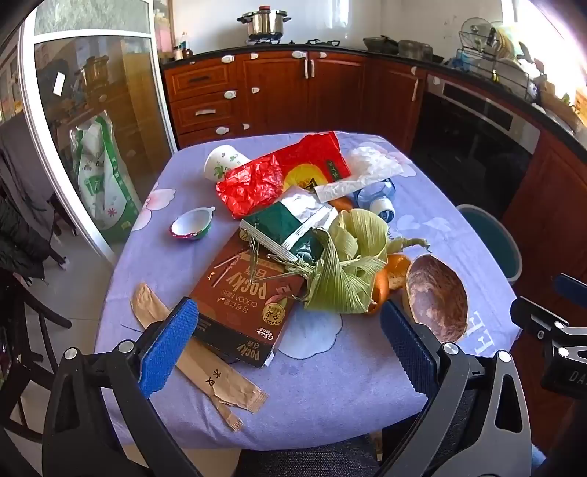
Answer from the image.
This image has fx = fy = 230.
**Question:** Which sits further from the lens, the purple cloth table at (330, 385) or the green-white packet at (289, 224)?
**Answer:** The green-white packet is further away.

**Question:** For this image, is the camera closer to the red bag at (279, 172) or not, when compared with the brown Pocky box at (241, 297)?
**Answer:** No.

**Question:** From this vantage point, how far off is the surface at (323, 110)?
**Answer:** The surface at (323, 110) sits about 1242 millimeters away.

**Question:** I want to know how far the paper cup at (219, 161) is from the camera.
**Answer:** Roughly 343 millimeters.

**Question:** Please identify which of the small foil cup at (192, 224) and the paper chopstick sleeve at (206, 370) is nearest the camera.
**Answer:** The paper chopstick sleeve is the nearer one.

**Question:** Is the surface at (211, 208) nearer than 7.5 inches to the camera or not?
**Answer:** No.

